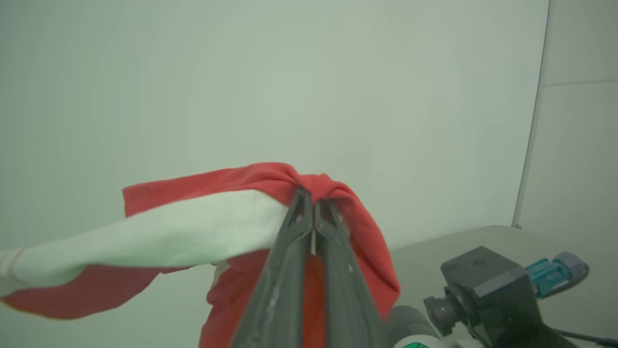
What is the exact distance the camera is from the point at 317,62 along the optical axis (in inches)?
22.12

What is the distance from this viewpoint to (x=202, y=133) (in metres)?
0.488

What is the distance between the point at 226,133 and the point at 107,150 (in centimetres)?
21.6

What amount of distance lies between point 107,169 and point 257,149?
11.39 inches

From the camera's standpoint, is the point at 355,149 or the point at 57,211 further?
the point at 355,149

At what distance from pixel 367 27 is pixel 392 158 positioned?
14.97 inches

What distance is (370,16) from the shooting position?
588mm

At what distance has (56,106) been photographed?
14.46 inches

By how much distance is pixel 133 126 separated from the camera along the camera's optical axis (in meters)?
0.428

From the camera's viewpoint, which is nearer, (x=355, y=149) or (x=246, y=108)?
(x=246, y=108)

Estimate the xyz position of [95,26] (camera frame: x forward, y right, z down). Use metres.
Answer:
(0.366, -0.357, -0.267)

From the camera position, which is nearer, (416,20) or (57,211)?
(57,211)

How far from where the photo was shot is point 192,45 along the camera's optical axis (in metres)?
0.440

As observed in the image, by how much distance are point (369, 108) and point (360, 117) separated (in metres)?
0.039

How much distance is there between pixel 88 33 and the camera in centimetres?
36.4

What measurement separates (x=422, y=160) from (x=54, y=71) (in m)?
0.945

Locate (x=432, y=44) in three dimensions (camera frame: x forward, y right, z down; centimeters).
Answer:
(68.8, 37.0, -42.6)

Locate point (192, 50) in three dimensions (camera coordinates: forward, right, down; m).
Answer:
(0.442, -0.225, -0.261)

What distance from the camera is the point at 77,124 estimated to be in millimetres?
386

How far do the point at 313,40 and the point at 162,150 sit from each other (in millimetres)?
413

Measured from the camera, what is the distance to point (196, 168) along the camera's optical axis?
498mm
